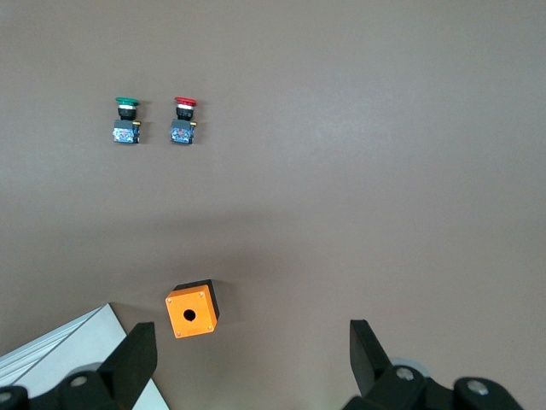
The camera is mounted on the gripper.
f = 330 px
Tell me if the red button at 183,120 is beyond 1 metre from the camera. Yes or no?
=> No
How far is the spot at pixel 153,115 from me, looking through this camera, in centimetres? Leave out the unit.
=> 60.3
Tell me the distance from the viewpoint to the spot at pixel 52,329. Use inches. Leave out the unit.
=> 26.0
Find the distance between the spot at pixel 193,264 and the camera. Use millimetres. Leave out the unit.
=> 640
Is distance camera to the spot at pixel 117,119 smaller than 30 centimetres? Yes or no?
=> No
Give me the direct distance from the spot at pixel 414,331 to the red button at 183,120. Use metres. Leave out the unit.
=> 0.597
